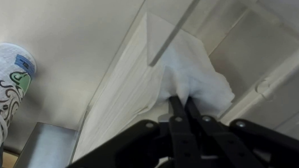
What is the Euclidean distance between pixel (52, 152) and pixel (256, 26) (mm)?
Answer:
Approximately 337 mm.
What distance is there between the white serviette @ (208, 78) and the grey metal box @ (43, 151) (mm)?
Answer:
Approximately 290 mm.
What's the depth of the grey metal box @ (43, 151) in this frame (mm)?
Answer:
Approximately 328 mm.
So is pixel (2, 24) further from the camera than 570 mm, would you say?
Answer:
No.
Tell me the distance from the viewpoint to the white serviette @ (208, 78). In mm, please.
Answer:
Approximately 172 mm.
